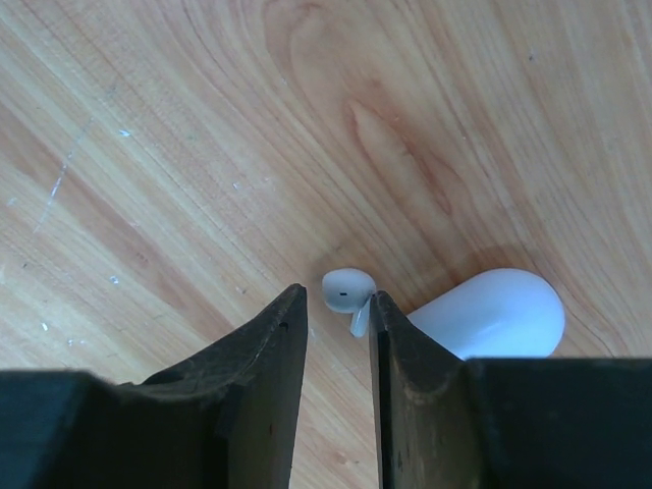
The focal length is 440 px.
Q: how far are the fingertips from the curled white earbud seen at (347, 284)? 6 mm.
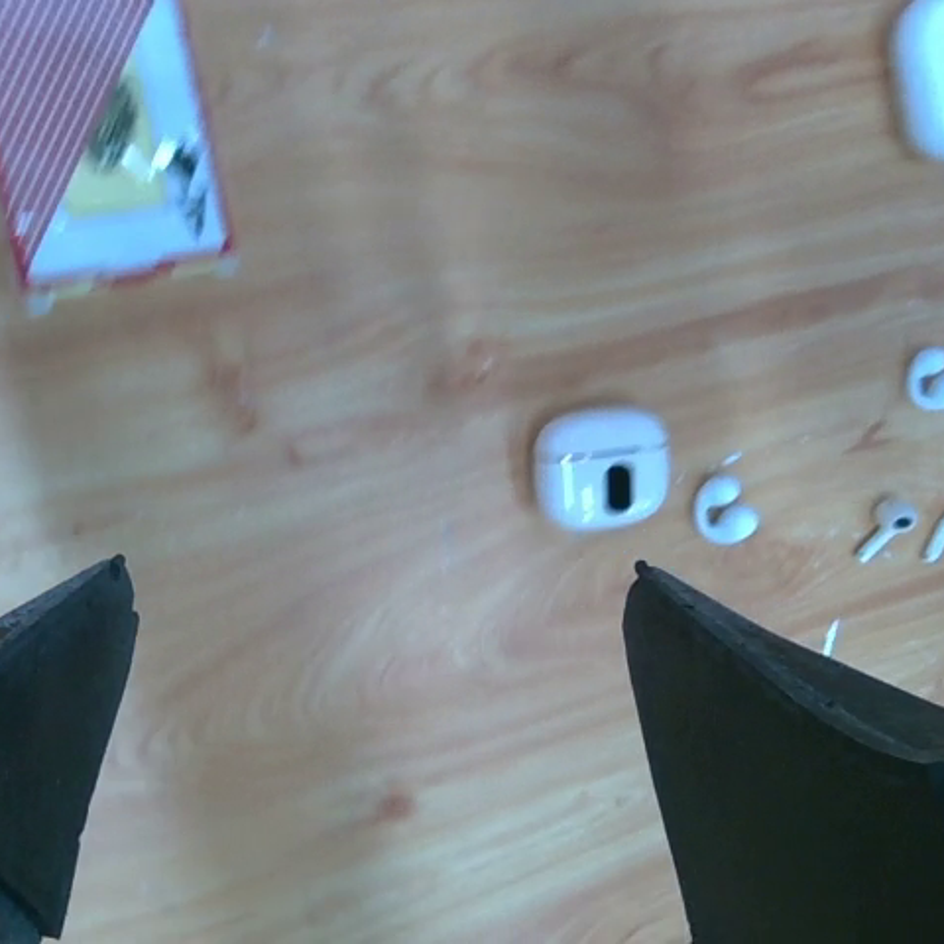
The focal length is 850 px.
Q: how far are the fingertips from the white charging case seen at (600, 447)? 182 mm.
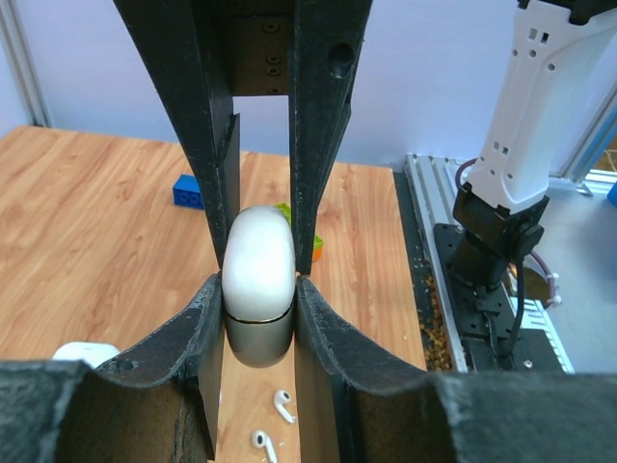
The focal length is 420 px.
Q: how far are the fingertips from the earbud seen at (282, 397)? 295 mm.
